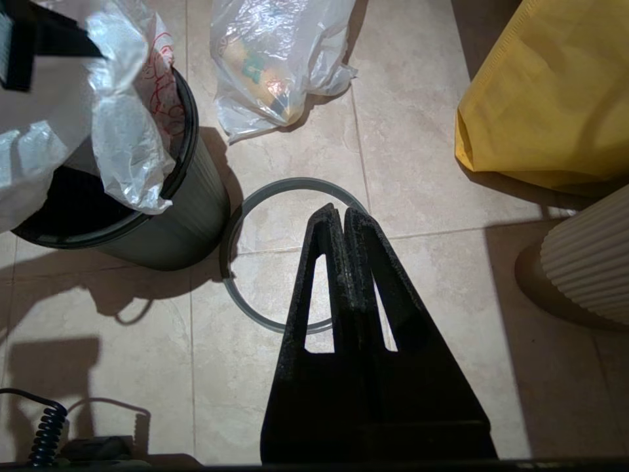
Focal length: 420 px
Q: Point to any full trash bag.
A: x=270, y=59
Q: the depth at the surface at x=236, y=363 (metres)?
A: 0.639 m
